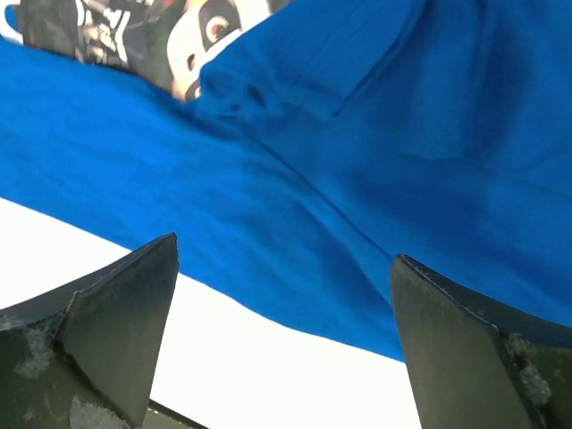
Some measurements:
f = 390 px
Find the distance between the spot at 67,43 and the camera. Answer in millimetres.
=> Depth: 210 millimetres.
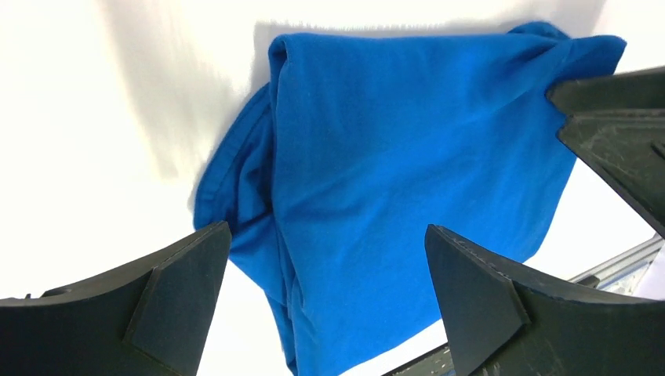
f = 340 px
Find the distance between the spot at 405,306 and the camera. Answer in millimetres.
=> Depth: 249 millimetres.
